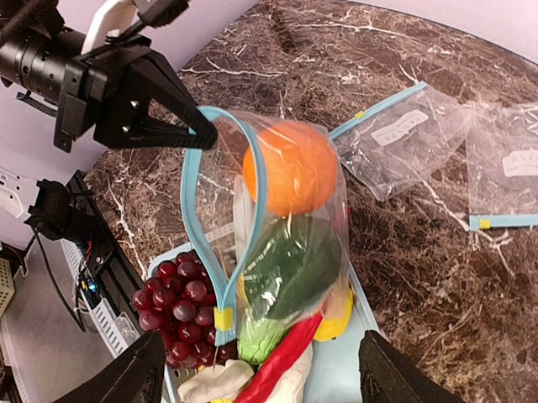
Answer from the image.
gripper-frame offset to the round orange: Right by 1.1 in, then up by 1.1 in, then forward by 5.4 in
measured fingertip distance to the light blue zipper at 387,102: 15.6 in
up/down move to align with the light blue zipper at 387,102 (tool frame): Up by 2.2 in
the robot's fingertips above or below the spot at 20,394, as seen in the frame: Above
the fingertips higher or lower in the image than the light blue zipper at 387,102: Lower
